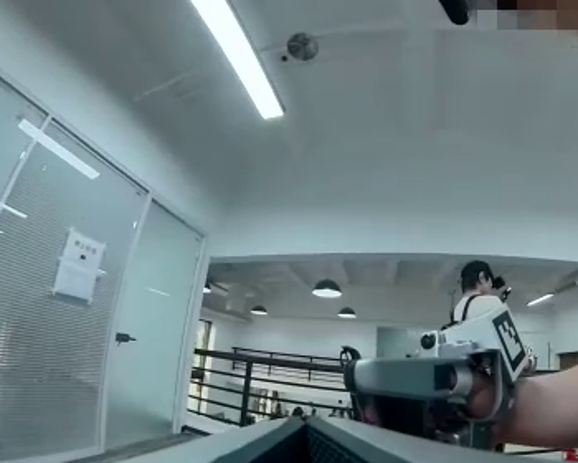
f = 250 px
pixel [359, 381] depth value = 0.16 m
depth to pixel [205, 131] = 3.13 m
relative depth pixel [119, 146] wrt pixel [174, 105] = -0.65 m
